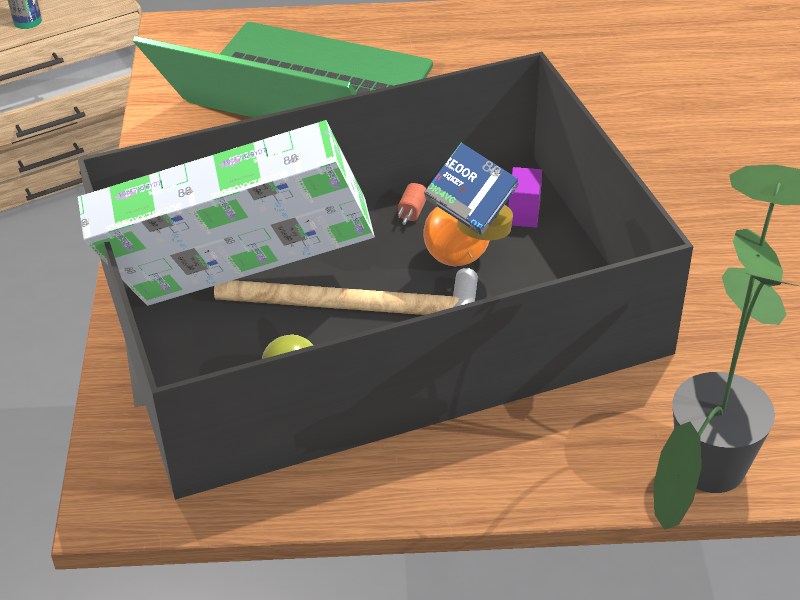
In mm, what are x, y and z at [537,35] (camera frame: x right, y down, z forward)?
(209, -401, 2118)

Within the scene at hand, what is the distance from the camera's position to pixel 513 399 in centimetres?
158.7

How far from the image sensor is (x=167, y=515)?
4.865ft

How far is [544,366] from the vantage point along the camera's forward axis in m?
1.567

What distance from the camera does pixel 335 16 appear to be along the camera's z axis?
2.167 metres

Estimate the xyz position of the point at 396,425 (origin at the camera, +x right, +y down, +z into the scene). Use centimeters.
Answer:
(-0.4, 13.9, 154.5)

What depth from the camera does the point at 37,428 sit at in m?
2.720

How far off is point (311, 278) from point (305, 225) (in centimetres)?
13.9

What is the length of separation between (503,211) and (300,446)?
38.6 centimetres

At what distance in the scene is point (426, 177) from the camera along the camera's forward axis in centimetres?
185.6

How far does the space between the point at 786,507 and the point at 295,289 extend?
0.620 meters

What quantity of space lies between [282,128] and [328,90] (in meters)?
0.097

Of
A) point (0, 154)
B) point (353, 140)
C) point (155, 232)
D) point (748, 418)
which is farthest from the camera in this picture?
point (0, 154)

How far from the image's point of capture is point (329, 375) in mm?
1452

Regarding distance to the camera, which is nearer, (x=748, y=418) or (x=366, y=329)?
(x=748, y=418)

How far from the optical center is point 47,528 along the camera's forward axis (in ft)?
8.356

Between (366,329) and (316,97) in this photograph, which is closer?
(366,329)
